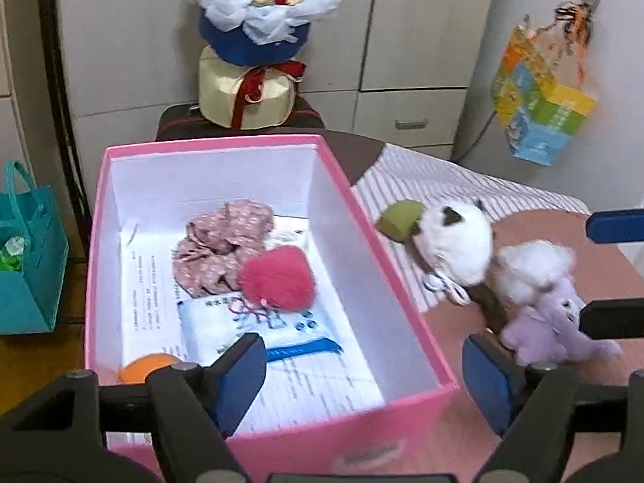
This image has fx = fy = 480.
[request] Estimate the pink pompom's real width, not how big it looks in the image. A rough figure will do.
[reply] approximately 6 centimetres
[request] At what distance from the camera does the pink box appear? A rough figure will do.
[reply] approximately 42 centimetres
[request] Which of the two, the pink pompom or the colourful bag seen at (10, 302), is further from the camera?
[reply] the colourful bag
